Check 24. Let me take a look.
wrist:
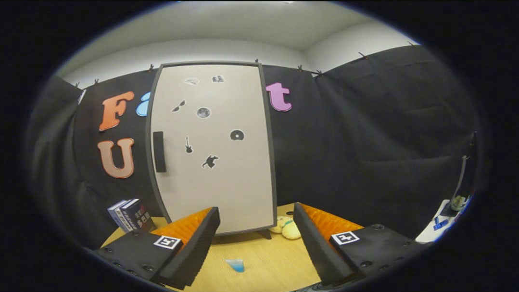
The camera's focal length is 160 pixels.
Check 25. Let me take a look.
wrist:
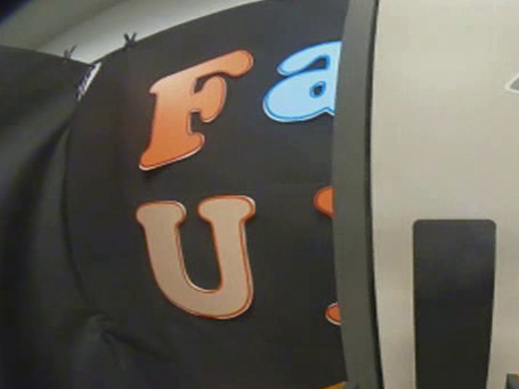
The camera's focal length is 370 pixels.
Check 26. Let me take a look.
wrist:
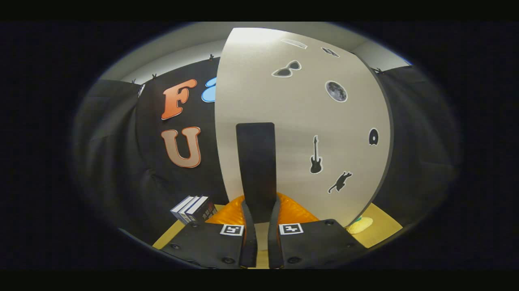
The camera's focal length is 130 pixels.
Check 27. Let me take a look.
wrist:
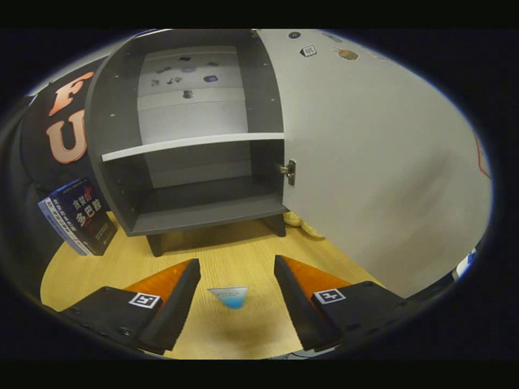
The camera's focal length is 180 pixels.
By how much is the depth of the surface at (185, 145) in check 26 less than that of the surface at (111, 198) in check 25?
13.2 centimetres
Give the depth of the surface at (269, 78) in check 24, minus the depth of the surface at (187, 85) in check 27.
76.5 centimetres
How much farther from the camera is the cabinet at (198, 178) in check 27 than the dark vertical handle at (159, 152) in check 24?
20.6 centimetres
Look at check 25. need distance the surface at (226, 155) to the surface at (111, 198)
38.4 centimetres
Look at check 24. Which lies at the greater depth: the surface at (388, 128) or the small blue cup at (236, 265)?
the surface at (388, 128)
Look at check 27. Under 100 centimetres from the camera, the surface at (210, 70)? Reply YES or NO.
YES
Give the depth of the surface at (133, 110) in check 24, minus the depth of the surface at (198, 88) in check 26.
11.5 centimetres
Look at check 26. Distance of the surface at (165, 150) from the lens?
83.1 centimetres
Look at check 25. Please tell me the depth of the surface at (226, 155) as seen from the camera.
77.0 centimetres
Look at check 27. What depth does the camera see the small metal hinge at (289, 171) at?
36.2 centimetres
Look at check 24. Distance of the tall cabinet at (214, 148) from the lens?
47.7 centimetres
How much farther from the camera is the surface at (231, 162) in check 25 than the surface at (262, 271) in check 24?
40.1 centimetres
